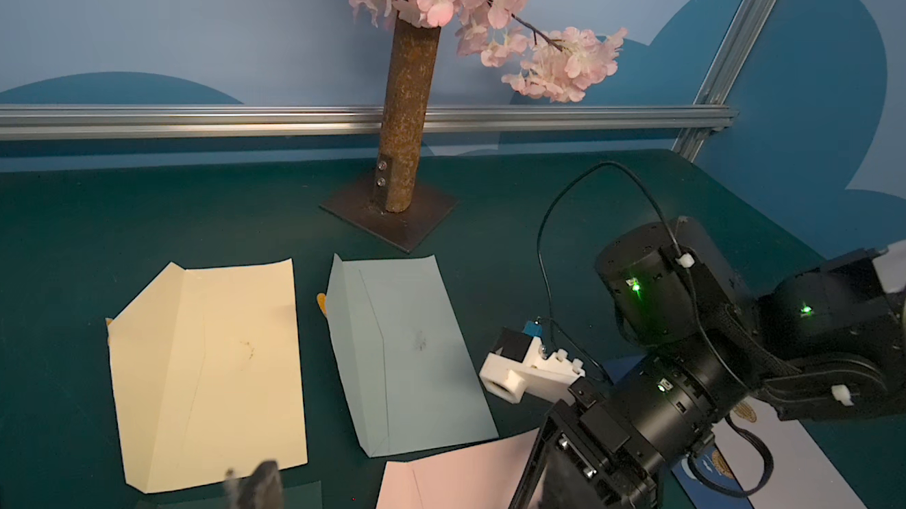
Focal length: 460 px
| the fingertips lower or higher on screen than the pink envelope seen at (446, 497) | higher |
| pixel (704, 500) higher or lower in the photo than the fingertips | lower |
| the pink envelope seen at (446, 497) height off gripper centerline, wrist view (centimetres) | down 25 |
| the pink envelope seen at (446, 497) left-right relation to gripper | right |
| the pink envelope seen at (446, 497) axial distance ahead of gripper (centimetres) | 15 |
